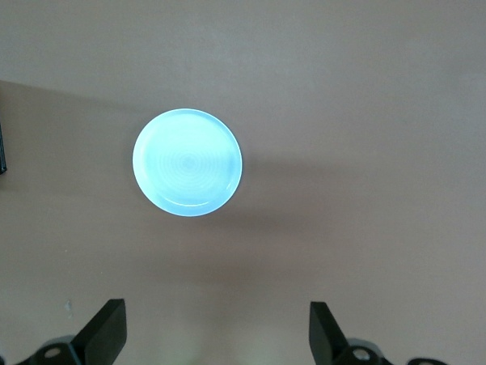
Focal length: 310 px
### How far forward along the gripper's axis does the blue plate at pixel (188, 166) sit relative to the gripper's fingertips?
~396 millimetres

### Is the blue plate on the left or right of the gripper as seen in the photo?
left

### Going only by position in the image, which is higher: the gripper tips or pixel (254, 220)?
pixel (254, 220)

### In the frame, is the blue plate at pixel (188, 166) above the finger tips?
yes

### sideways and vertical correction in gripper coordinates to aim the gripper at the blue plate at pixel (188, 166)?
79 millimetres to the left, 66 millimetres up

